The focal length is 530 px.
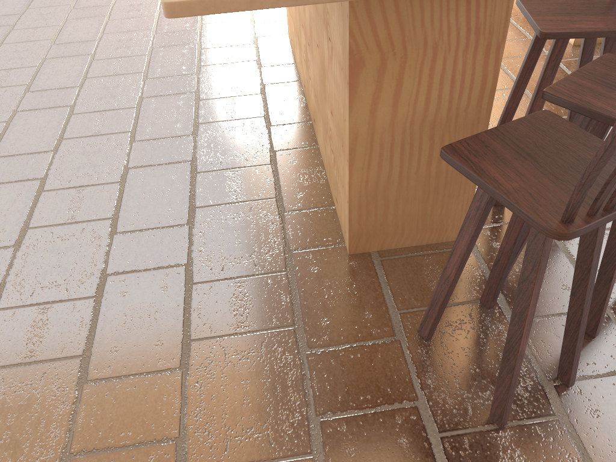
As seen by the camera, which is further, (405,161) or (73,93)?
(73,93)

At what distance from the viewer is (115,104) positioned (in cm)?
352

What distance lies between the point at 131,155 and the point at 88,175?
10.3 inches

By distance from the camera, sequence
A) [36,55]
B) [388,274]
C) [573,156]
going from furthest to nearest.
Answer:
[36,55] → [388,274] → [573,156]

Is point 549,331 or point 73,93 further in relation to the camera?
point 73,93

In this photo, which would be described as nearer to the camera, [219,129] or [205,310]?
[205,310]

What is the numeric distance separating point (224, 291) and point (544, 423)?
129 cm

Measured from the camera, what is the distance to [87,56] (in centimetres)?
411

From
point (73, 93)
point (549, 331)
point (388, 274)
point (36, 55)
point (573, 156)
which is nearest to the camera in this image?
point (573, 156)

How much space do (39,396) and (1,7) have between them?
457 centimetres

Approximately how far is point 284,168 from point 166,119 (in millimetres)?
955

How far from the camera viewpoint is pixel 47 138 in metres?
3.24

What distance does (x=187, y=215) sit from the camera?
2634 mm

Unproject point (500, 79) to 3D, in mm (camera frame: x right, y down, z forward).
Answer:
(1262, -993, 3501)

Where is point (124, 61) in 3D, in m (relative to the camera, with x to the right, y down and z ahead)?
(-1.38, -1.28, 4.01)

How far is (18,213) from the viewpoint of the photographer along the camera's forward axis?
107 inches

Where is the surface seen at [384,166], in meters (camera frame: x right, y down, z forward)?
(0.30, -0.25, 2.07)

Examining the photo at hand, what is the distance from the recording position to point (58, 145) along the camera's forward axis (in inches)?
125

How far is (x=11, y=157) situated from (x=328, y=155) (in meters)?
1.88

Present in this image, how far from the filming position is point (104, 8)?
16.0ft

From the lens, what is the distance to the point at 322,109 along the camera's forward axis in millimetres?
2635

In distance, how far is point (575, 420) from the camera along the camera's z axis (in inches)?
69.0

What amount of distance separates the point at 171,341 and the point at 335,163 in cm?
104
